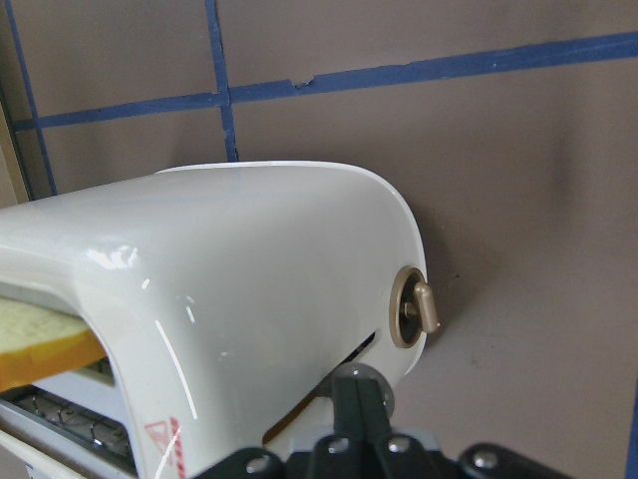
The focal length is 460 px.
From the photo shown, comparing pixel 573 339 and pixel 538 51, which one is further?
pixel 573 339

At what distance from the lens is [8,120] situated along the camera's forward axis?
1.492 feet

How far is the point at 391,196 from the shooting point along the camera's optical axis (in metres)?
0.235

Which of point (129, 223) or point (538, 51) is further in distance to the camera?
point (538, 51)

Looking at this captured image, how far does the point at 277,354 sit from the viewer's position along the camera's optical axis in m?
0.151

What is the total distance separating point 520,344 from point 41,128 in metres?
0.445

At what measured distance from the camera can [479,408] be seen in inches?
10.65

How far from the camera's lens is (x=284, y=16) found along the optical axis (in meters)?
0.265

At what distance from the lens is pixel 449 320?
0.869ft

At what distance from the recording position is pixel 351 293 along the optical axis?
0.615 feet

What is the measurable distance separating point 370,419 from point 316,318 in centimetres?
4.8

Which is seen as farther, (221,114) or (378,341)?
(221,114)

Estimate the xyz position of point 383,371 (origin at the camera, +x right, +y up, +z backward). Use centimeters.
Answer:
(2.7, -6.2, -21.0)

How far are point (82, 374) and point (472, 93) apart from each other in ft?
0.694

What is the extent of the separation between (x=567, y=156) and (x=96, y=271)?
7.87 inches

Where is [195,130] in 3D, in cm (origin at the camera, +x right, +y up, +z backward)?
(-9.1, 7.5, -32.7)

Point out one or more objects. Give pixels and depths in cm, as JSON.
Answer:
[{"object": "round beige knob", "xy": [414, 306], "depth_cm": 21.8}, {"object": "small side lever", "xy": [373, 378], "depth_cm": 15.5}]

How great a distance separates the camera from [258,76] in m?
0.286
